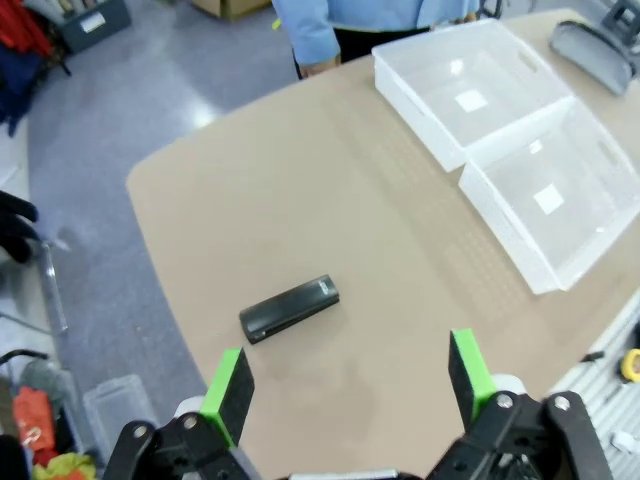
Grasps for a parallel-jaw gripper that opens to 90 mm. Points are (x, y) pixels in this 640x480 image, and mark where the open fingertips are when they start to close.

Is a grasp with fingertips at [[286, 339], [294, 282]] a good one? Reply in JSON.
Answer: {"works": true}

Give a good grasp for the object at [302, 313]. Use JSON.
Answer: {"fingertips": [[278, 291], [298, 331]]}

